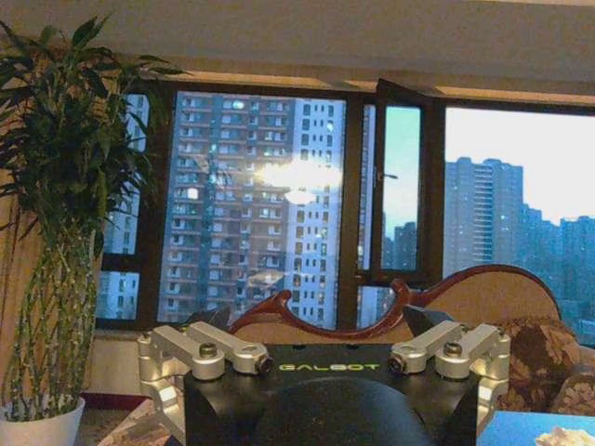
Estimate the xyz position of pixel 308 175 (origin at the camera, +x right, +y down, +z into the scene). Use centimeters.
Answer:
(6.4, -36.0, 255.0)

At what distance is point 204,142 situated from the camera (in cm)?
253.1

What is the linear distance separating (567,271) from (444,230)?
35.80 inches

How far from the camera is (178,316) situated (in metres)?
2.420

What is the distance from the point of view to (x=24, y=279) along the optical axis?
202.9 centimetres

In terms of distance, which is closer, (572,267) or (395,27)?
(395,27)

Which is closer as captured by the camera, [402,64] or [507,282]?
[507,282]

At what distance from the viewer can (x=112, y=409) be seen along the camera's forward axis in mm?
2360

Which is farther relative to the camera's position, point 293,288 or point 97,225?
point 293,288

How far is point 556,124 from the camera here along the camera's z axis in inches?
102.91

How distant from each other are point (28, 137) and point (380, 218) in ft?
6.067

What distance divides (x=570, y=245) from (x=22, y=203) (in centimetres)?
324.4

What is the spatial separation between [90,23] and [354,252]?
188.5 cm

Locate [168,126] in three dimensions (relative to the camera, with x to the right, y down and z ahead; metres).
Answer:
(-0.895, -0.689, 2.512)

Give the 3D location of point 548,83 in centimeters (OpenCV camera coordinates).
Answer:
(162.5, -93.9, 237.5)

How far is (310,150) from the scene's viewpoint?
2563mm

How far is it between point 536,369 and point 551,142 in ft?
6.190

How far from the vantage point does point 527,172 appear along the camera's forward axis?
101.39 inches

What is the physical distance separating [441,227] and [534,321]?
3.608 ft

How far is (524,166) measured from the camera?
2578 millimetres

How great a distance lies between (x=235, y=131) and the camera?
2547 millimetres
